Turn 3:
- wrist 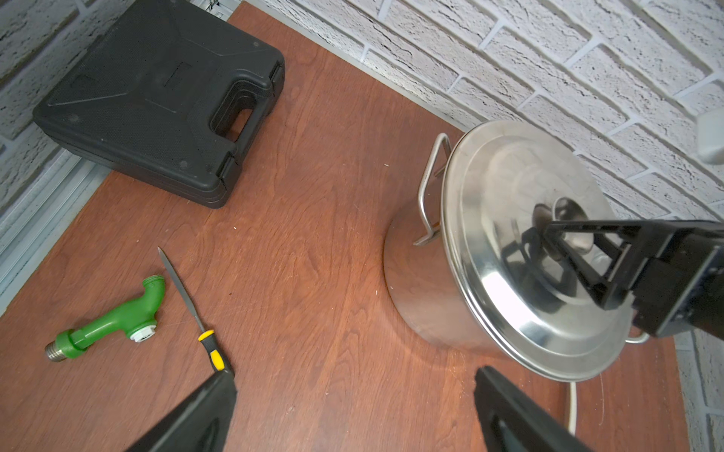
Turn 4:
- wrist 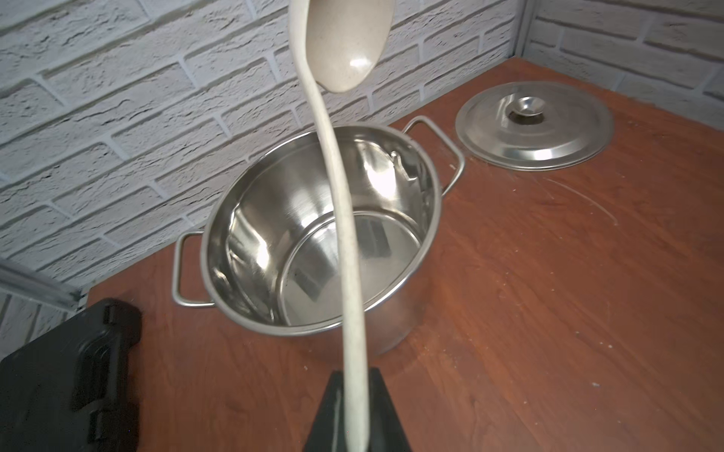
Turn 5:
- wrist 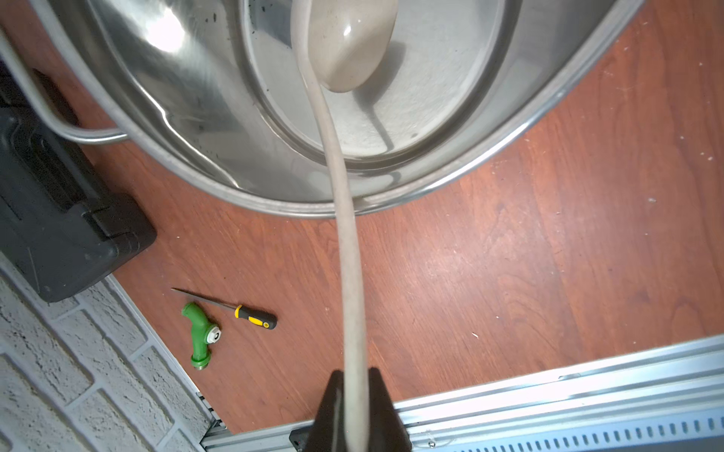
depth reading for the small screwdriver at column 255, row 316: 35.3 cm.
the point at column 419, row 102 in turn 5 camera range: 23.7 cm.
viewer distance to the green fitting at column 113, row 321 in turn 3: 25.4 cm.
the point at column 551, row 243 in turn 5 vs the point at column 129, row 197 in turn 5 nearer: The point at column 551, row 243 in turn 5.
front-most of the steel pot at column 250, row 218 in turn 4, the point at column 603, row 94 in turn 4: The steel pot at column 250, row 218 in turn 4.
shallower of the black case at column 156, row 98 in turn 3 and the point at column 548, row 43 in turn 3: The black case at column 156, row 98 in turn 3.
